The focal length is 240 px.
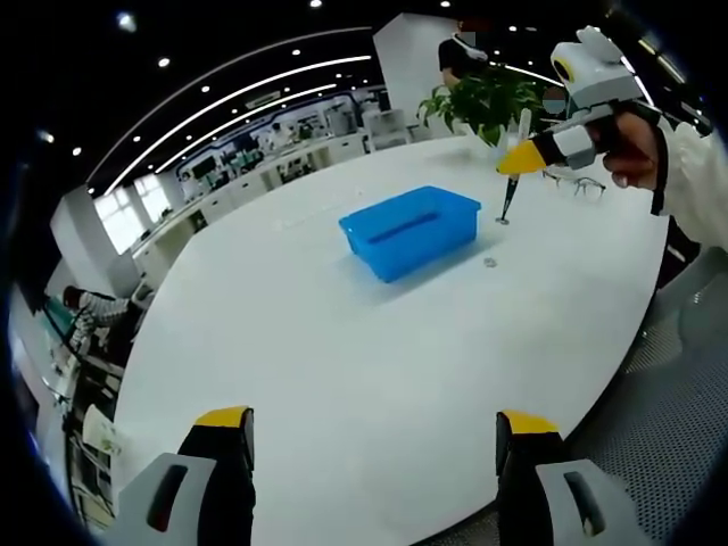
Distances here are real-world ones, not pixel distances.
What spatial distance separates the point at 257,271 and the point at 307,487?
356 millimetres

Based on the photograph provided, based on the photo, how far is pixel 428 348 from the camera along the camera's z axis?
209 mm

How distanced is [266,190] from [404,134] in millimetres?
1699

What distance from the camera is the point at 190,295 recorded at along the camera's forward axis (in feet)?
1.35

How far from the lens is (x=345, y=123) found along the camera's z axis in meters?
2.61

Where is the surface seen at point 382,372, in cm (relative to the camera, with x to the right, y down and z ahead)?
(0.5, 6.7, 20.2)

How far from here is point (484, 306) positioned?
0.23m

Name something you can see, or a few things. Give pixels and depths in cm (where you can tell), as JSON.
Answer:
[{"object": "potted plant", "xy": [484, 102], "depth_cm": 41.6}, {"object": "blue container", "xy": [410, 231]}, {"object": "small washer", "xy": [489, 262], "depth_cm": 27.4}]

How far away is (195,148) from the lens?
3.54m

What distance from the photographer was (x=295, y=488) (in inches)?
5.33

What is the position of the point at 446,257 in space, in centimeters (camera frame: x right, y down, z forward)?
(8.9, -4.8, 29.8)

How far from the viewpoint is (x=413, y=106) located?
244.6 cm

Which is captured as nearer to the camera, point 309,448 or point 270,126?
point 309,448

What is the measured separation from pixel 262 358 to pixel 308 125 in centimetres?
560.7

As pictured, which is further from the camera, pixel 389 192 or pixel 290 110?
pixel 290 110

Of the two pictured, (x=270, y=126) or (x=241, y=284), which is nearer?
(x=241, y=284)

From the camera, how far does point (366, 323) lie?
0.25 meters

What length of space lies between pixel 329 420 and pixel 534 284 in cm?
25.0
